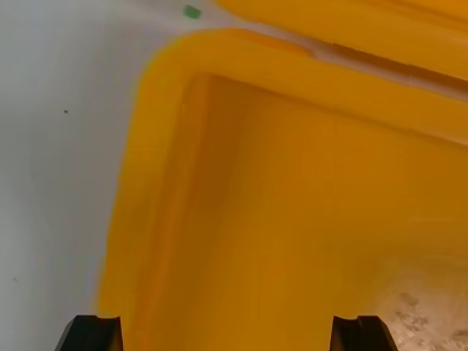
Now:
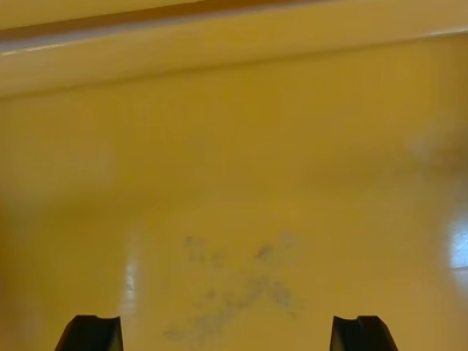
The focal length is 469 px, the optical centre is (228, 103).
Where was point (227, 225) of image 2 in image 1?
[447, 297]
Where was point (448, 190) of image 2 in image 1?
out of view
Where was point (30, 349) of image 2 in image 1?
[192, 329]
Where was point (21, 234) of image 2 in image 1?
[257, 227]
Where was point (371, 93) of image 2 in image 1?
out of view
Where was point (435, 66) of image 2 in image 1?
out of view
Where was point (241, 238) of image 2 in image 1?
[451, 313]
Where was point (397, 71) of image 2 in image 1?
out of view
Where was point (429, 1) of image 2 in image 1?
out of view
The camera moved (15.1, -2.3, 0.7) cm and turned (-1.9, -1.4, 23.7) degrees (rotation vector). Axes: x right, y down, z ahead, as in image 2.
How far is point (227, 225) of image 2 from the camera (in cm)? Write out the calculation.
Same point in image 1: (447, 297)
Lens distortion: small
Without the rotation = (447, 297) rotated by (1.9, 1.4, -23.7) degrees = (516, 175)
Shift in x = 516 − 227 = 289 px
Pixels from centre = 516 − 228 = 288 px
Depth = (focal length × move right − pixels from centre × move ahead) / shift = (469 × 15.1 − 288 × 0.7) / 289 = (7081.9 − 201.6) / 289 = 6880.3 / 289 = 23.8 cm
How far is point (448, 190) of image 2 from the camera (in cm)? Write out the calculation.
Same point in image 1: out of view, so can't triangulate
Depth by eye ≈ 22.7 cm
